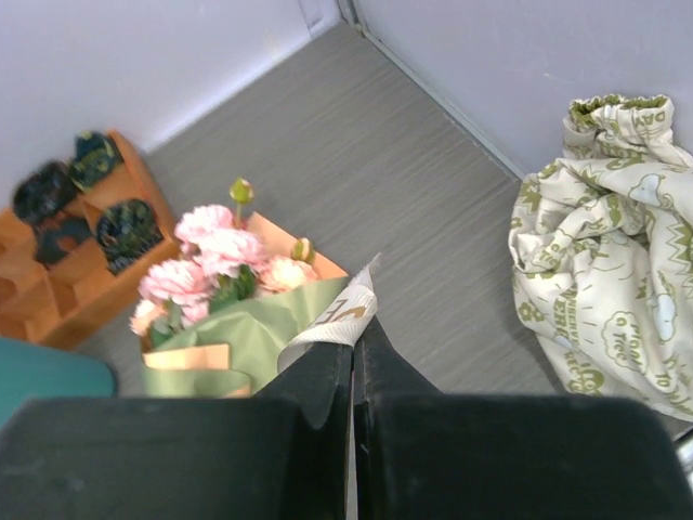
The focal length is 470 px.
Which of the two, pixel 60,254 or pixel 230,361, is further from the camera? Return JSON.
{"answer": "pixel 60,254"}
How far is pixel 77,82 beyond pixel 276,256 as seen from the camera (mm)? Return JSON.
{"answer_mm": 124}
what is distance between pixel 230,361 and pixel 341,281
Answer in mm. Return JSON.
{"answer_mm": 141}
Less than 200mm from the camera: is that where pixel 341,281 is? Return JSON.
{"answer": false}
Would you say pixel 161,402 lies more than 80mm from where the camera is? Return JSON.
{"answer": false}
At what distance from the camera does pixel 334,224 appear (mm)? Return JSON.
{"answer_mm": 585}
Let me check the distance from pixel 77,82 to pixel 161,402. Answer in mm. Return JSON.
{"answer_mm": 752}
